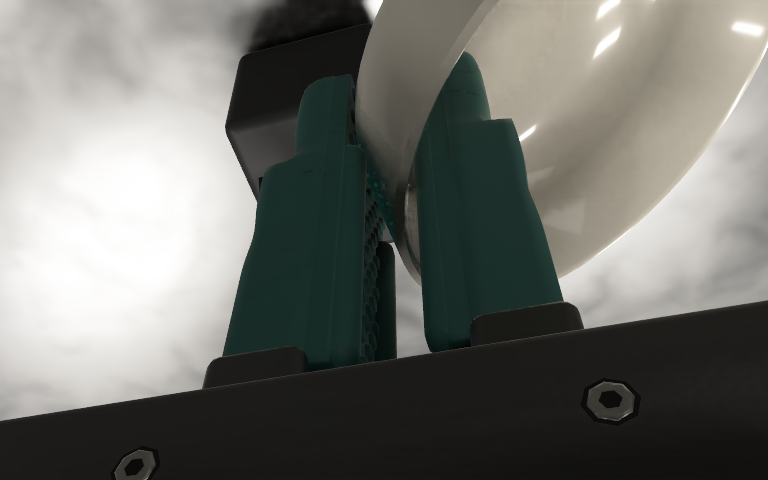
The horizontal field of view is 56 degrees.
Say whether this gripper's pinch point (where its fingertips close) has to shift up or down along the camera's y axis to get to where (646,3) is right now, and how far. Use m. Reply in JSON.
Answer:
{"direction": "up", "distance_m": 0.027}

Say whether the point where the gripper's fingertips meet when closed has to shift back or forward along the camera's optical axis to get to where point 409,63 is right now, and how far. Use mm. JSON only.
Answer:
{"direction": "back", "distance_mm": 47}

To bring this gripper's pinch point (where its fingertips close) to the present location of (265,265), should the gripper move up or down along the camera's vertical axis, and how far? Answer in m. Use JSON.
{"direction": "down", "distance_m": 0.028}

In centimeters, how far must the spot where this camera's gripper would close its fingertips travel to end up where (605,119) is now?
5.2

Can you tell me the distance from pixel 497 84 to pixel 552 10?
0.019 metres

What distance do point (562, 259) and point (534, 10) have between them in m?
0.054

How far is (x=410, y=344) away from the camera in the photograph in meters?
0.708

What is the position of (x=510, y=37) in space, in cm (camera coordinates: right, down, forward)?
(2.7, -4.3, 15.3)

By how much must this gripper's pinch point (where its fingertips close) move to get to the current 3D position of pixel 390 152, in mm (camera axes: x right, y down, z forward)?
(-3, 11, -41)

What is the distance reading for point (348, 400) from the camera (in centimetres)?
6.7

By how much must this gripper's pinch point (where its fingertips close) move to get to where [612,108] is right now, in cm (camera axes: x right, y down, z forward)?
(5.0, -0.6, 1.7)

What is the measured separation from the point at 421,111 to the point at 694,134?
8.6 cm

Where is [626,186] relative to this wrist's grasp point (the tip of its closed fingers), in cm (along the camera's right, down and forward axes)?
(5.3, 1.2, 1.5)

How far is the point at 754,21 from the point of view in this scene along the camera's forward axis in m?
0.143

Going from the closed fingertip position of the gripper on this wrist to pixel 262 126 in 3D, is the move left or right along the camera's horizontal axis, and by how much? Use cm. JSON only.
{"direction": "left", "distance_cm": 7.6}

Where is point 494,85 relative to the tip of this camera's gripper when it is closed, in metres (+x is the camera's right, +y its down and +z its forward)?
(0.021, -0.010, 0.008)

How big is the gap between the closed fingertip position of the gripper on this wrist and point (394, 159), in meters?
0.044

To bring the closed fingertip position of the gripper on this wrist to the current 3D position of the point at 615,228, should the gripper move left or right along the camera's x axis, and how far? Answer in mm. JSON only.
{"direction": "right", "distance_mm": 50}

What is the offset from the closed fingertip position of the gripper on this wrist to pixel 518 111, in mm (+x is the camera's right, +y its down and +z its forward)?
(28, -5, 16)

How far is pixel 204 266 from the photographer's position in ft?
2.061
